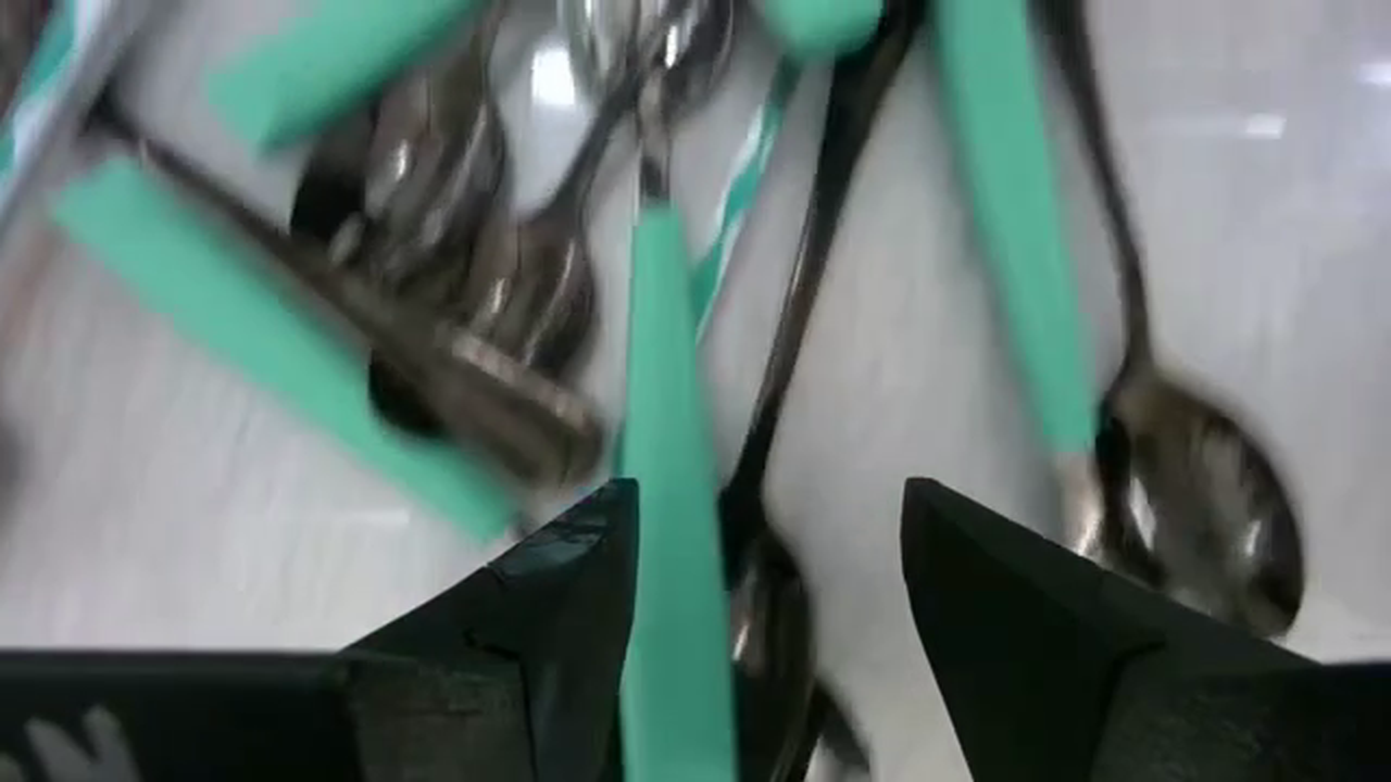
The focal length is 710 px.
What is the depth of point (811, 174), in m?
0.153
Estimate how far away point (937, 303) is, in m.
0.151
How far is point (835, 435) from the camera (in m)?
0.147
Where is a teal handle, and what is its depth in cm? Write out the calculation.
Pixel: (987, 53)
Edge pixels: (981, 232), (1062, 217)
Size in pixels = sqrt((1062 - 981)**2 + (232 - 217)**2) = 82 px
Actual size ~ 1.7 cm
Depth = focal length * actual size / size in pixels = 710 * 1.7 / 82 = 14.7 cm
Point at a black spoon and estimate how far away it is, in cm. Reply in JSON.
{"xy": [790, 707], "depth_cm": 13.2}
